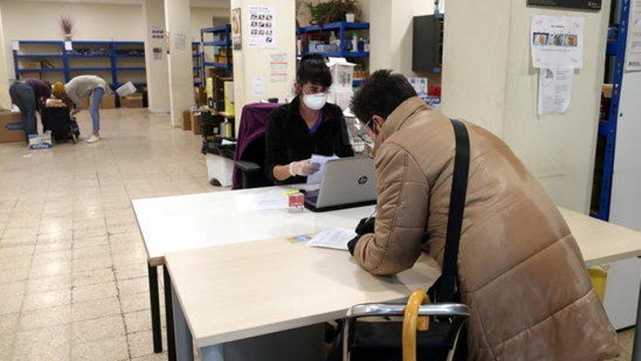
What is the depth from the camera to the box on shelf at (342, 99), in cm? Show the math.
Edge pixels: (328, 99), (352, 99)
Actual span across the view ~ 16.1 cm
Apparent span = 352 - 328 = 24 px
Focal length ~ 530 px
Distance from the camera = focal length * actual span / apparent span = 530 * 16.1 / 24 = 355.5 cm
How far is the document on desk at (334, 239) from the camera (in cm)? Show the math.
Edge pixels: (306, 243), (356, 234)
Actual span across the view ~ 18.8 cm
Apparent span = sqrt((356 - 306)**2 + (243 - 234)**2) = 51 px
Distance from the camera = focal length * actual span / apparent span = 530 * 18.8 / 51 = 195.4 cm
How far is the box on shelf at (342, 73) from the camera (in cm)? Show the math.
Edge pixels: (341, 57), (341, 89)
Actual span across the view ~ 22.1 cm
Apparent span = 89 - 57 = 32 px
Distance from the camera = focal length * actual span / apparent span = 530 * 22.1 / 32 = 366.0 cm
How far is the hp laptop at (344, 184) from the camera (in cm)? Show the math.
Edge pixels: (306, 185), (377, 185)
Actual span across the view ~ 31.8 cm
Apparent span = 377 - 306 = 71 px
Distance from the camera = focal length * actual span / apparent span = 530 * 31.8 / 71 = 237.4 cm
